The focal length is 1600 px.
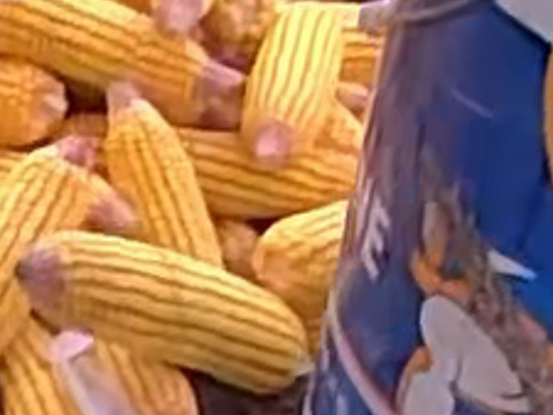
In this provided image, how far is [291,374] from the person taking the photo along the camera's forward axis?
915 mm

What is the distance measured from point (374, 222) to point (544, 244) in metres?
0.094

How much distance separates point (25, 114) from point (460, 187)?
1.540 ft

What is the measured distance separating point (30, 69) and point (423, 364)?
0.446 m

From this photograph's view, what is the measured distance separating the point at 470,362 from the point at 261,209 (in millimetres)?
453

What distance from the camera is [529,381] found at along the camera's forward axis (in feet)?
1.868

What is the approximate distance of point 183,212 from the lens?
96.2cm

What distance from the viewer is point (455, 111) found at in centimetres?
57.9

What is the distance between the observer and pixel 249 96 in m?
1.028

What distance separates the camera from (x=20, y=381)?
2.790 feet

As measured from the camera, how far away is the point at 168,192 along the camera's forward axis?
0.961 m

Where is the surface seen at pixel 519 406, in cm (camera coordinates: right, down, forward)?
(8.6, 7.1, 57.9)

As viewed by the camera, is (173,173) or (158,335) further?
(173,173)

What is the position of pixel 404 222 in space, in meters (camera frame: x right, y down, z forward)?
(0.047, 0.006, 0.608)

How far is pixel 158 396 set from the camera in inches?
33.67

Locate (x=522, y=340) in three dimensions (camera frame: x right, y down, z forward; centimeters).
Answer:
(8.5, 4.7, 56.9)

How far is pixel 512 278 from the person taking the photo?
571 mm

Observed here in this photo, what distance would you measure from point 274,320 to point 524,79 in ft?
1.256

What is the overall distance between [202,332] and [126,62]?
0.678 feet
